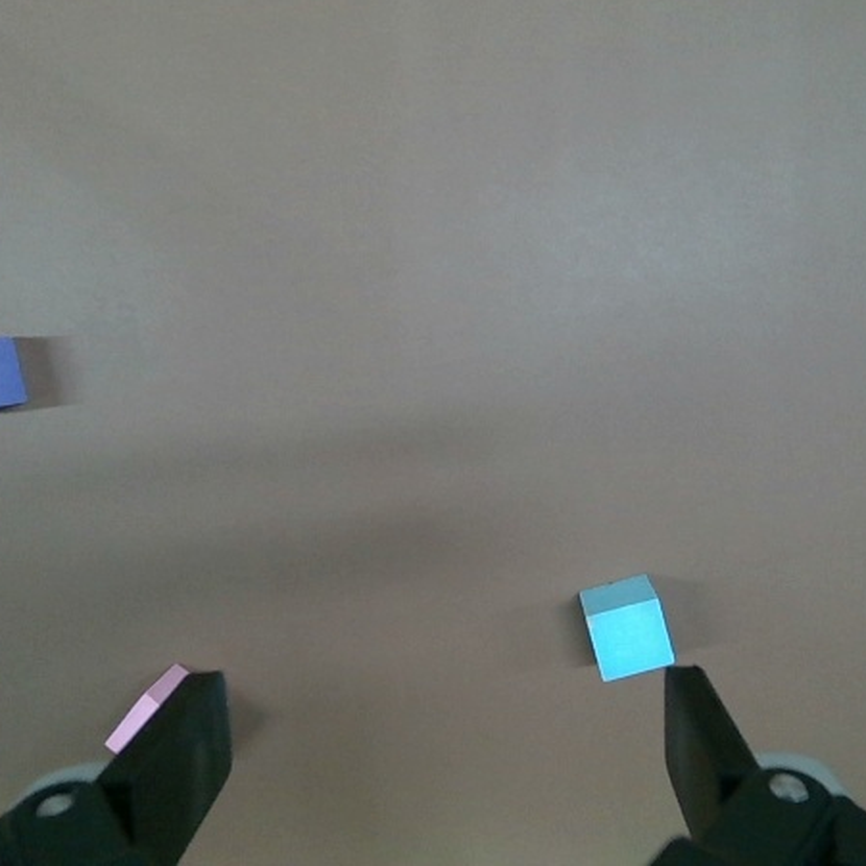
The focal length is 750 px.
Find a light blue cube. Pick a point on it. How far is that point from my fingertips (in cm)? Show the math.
Where the fingertips would meet: at (449, 678), depth ≈ 16.4 cm
Light blue cube: at (623, 611), depth ≈ 60.7 cm
Ahead = object depth − fingertip depth = 60.7 − 16.4 = 44.3 cm
Right of the fingertips ≈ 11.3 cm
Down from the fingertips ≈ 10.7 cm
Distance = √(ahead² + right² + down²) = √(44.3² + 11.3² + 10.7²) = 47.0 cm
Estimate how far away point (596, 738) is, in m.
0.679
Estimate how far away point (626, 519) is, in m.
0.651
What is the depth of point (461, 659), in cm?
67.3
